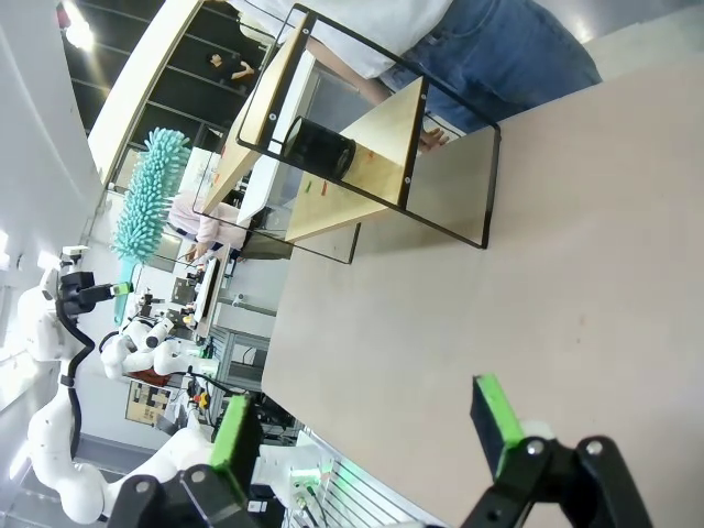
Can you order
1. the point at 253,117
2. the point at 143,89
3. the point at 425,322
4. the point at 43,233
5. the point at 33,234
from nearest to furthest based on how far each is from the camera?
the point at 253,117
the point at 425,322
the point at 33,234
the point at 43,233
the point at 143,89

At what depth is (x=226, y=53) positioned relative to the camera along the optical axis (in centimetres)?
492.2

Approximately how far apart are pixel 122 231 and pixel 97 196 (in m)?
4.946

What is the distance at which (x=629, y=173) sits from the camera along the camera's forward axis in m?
0.358

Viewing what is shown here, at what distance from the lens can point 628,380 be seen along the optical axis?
1.008ft

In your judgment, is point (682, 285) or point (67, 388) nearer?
point (682, 285)

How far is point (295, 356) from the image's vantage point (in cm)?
100.7

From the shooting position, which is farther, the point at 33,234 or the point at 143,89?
the point at 143,89

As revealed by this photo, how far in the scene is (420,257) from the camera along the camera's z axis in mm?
666

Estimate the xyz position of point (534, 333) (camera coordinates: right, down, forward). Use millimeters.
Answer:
(212, 72, 427)

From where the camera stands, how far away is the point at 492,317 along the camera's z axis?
49.2cm

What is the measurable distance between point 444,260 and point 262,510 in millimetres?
2168

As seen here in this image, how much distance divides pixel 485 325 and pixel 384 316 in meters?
0.245

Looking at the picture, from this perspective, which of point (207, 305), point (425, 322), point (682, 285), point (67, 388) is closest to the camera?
point (682, 285)

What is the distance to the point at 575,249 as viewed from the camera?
0.406 metres

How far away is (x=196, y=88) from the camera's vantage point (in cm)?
481.9

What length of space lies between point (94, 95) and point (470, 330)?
5.550m

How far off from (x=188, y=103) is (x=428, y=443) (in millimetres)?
5512

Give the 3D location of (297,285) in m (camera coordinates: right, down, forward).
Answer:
(-0.158, 0.038, 1.126)

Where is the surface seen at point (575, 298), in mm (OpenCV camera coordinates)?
(245, 29, 389)

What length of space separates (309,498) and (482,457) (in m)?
0.682

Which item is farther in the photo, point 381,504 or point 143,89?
point 143,89

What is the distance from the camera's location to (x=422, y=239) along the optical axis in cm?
67.3
